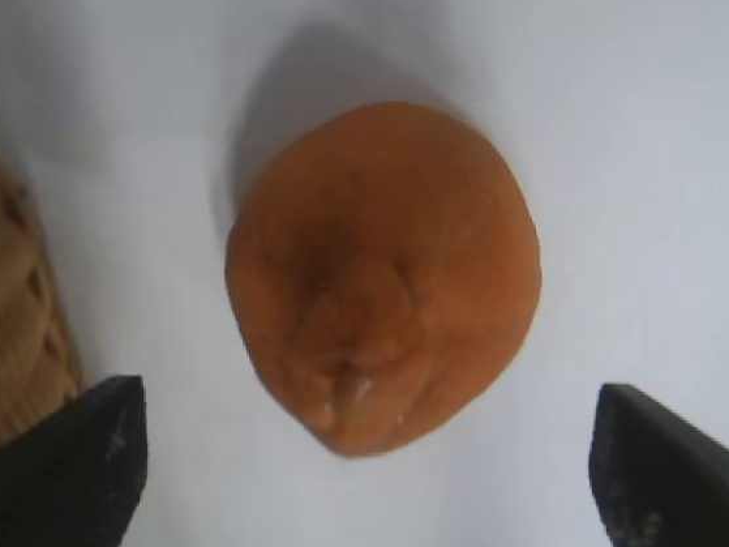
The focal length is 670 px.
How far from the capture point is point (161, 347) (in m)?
0.226

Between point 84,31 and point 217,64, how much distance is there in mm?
38

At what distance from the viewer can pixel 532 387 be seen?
0.228 m

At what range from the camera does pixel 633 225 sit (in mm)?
205

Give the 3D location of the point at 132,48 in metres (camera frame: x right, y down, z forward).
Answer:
(-0.066, -0.064, 0.190)

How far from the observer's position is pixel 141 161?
0.663 feet

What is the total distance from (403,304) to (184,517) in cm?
16.1

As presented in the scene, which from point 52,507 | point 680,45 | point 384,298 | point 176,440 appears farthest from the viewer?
point 176,440

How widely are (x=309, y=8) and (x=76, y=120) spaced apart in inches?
3.01

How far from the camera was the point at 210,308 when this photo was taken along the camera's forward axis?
0.220m

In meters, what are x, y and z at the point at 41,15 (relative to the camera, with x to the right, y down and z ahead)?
(-0.090, -0.072, 0.187)

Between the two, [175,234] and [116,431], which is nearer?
[116,431]

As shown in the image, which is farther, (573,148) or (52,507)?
(573,148)

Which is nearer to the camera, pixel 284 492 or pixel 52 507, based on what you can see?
pixel 52 507

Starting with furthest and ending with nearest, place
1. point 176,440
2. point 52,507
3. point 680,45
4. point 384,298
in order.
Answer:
point 176,440 > point 680,45 > point 384,298 > point 52,507

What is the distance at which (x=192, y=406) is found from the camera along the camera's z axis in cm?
23.5

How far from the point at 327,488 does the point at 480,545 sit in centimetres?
6.2

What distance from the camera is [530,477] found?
0.242 metres

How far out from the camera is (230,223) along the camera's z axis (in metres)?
0.207

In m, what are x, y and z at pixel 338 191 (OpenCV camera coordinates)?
(-0.006, -0.019, 0.156)

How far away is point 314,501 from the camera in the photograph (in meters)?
0.250

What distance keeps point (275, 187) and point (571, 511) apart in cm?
16.6

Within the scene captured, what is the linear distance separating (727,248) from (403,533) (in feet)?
0.493
